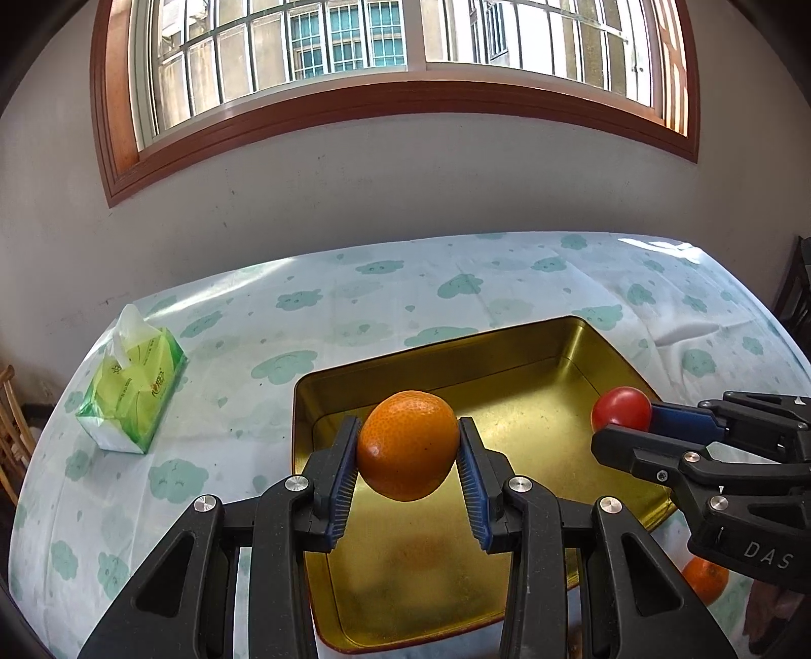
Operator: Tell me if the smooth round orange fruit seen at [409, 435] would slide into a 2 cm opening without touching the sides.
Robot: No.
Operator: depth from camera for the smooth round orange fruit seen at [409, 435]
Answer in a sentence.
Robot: The depth of the smooth round orange fruit seen at [409, 435] is 9.6 cm.
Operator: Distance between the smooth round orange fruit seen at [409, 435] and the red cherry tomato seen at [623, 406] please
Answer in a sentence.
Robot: The red cherry tomato seen at [623, 406] lies at a distance from the smooth round orange fruit seen at [409, 435] of about 9.5 cm.
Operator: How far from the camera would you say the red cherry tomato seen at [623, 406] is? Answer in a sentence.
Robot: From the lens, the red cherry tomato seen at [623, 406] is about 11.1 cm away.
